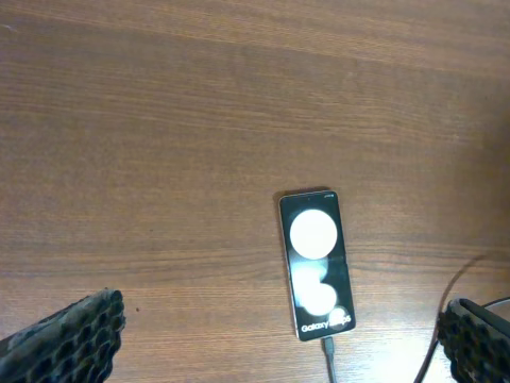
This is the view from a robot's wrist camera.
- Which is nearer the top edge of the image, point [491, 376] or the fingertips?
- The fingertips are nearer the top of the image than point [491, 376].
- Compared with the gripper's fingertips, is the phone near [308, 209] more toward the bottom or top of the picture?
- The phone near [308, 209] is nearer the top of the picture than the gripper's fingertips.
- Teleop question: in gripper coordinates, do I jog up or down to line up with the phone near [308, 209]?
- It's down in the gripper's frame.
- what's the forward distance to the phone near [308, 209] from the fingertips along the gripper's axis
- About 11.1 inches along the axis.
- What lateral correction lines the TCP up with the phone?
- Just about 0.9 inches to the right.
